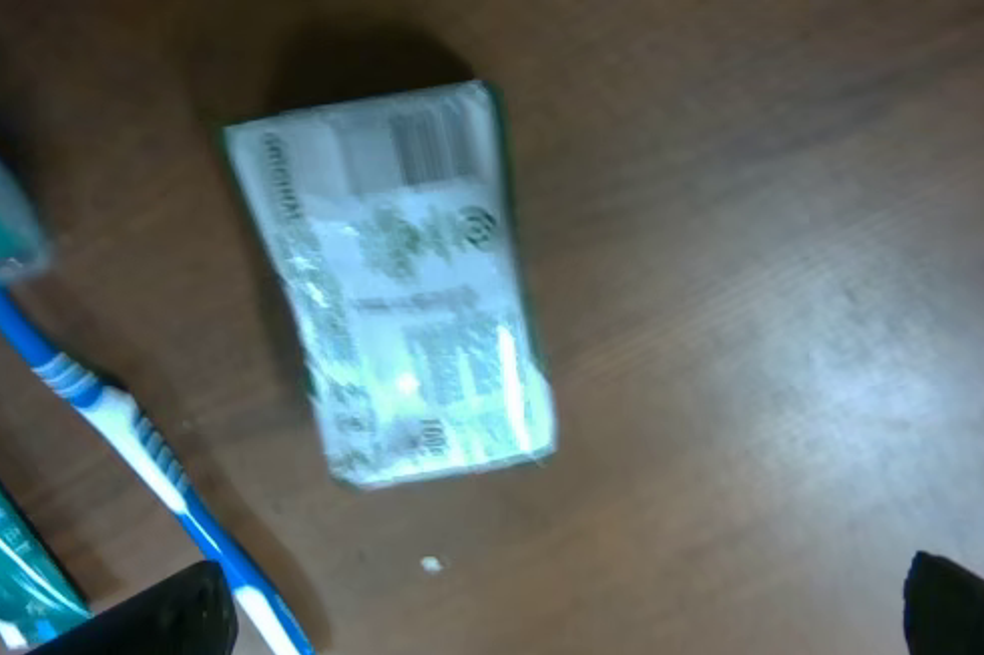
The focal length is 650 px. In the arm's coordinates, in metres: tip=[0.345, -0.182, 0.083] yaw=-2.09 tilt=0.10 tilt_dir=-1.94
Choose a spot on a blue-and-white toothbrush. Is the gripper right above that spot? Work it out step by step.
Blue-and-white toothbrush: pixel (103, 402)
Where the gripper would land: (522, 402)
Gap right in the image ≈ -0.106 m
Gap up in the image ≈ -0.008 m
Image right, in the arm's axes = (cos(yaw), sin(yaw)) = (cos(-2.09), sin(-2.09)) = (-0.496, -0.868)
Image up, in the arm's axes = (-sin(yaw), cos(yaw)) = (0.868, -0.496)
Move = gap right * image right + gap up * image up = -0.106 * (-0.496, -0.868) + (-0.008) * (0.868, -0.496) = (0.046, 0.096) m
Target = tip + move = (0.345, -0.182) + (0.046, 0.096) = (0.391, -0.086) m
Distance to move = sqrt(0.046^2 + 0.096^2) = 0.106 m
Lined up (within 0.02 m)? 0.106 >= 0.02, so no
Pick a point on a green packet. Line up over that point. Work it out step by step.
Green packet: pixel (372, 177)
Where the gripper would land: (522, 402)
Gap right in the image ≈ -0.029 m
Gap up in the image ≈ 0.051 m
Image right, in the arm's axes = (cos(yaw), sin(yaw)) = (cos(-2.09), sin(-2.09)) = (-0.496, -0.868)
Image up, in the arm's axes = (-sin(yaw), cos(yaw)) = (0.868, -0.496)
Move = gap right * image right + gap up * image up = -0.029 * (-0.496, -0.868) + 0.051 * (0.868, -0.496) = (0.059, 0.000) m
Target = tip + move = (0.345, -0.182) + (0.059, 0.000) = (0.404, -0.182) m
Distance to move = sqrt(0.059^2 + 0.000^2) = 0.059 m
Already lined up (within 0.02 m)? 0.059 >= 0.02, so no
